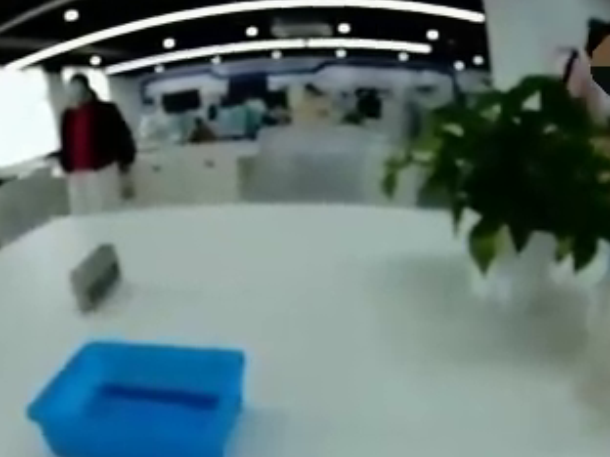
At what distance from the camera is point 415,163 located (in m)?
0.648

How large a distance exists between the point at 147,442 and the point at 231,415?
0.075 meters

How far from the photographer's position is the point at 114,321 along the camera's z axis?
0.516 metres

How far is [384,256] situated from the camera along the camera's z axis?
29.93 inches

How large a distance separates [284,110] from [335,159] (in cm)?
409.5

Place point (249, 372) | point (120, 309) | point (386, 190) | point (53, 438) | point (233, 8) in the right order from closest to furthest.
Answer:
point (53, 438)
point (249, 372)
point (120, 309)
point (386, 190)
point (233, 8)

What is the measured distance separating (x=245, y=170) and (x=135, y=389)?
2586mm

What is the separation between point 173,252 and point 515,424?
659 mm

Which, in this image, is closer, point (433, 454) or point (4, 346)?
point (433, 454)

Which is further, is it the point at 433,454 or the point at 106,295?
the point at 106,295

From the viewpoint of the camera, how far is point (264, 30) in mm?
5465

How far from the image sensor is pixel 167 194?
9.340ft

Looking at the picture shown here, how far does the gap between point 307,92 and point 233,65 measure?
110.6 cm

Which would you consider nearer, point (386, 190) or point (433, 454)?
point (433, 454)

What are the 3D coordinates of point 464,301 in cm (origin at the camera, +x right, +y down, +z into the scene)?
(24.5, 9.5, 59.3)

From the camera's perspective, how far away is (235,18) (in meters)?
5.342

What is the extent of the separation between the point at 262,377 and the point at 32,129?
6.010m

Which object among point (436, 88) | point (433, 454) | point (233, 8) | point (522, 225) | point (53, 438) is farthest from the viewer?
point (436, 88)

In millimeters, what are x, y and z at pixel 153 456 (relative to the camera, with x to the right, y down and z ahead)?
(-108, 167, 256)

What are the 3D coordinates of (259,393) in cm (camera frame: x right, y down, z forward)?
(-4.2, 16.0, 37.9)

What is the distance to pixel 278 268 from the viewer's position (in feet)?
2.290

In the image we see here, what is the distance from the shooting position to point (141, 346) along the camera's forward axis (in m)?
0.359

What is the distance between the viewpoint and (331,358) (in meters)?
0.442
